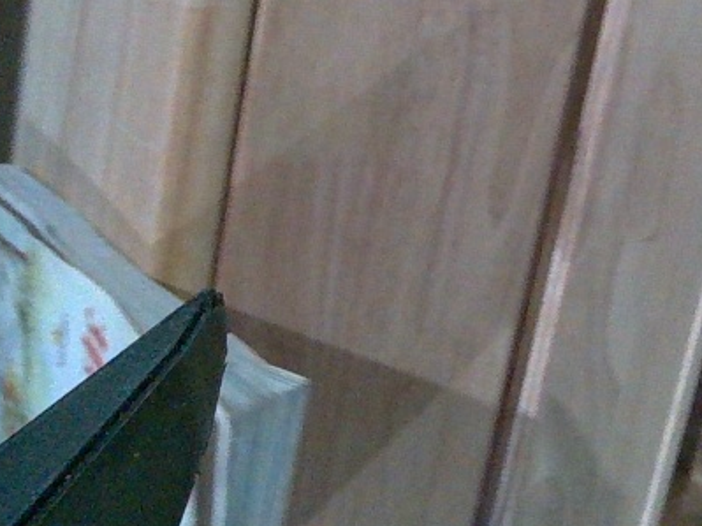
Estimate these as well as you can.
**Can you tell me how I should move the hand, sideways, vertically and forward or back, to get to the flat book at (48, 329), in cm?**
11.7 left, 6.4 down, 6.4 forward

